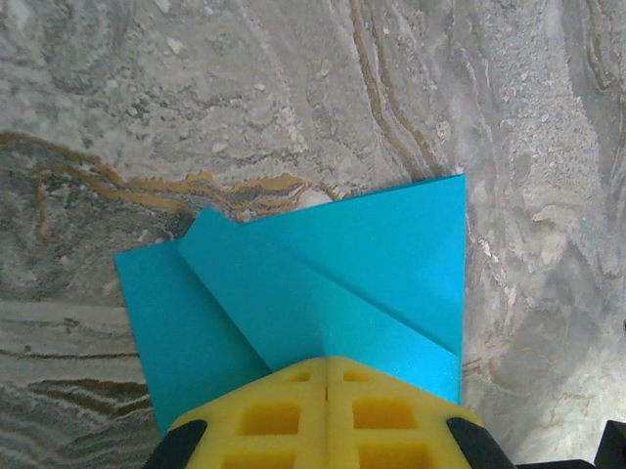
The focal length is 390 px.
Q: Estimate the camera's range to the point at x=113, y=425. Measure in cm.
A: The camera is 7.2 cm from the point at x=113, y=425.
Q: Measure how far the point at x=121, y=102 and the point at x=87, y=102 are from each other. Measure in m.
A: It comes to 0.005 m.
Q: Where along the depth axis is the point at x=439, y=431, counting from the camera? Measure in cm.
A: It's about 6.0 cm away.
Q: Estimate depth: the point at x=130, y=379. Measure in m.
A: 0.073 m, roughly.
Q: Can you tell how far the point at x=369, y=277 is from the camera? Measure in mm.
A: Its depth is about 93 mm.
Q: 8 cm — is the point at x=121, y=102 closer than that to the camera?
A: yes
